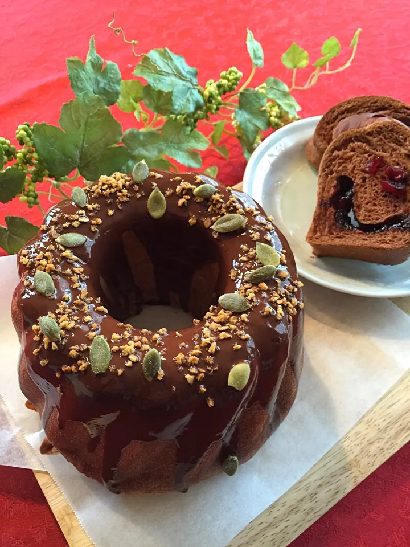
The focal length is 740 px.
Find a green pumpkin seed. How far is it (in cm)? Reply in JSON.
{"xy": [99, 354], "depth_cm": 32.1}
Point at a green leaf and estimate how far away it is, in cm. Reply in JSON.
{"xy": [81, 139], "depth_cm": 39.7}
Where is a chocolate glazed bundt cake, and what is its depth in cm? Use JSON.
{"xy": [158, 372], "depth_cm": 31.9}
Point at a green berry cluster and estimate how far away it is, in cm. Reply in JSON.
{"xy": [212, 97], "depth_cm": 45.5}
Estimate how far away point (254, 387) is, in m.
0.34
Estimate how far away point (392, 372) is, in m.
0.40
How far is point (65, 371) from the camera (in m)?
0.32
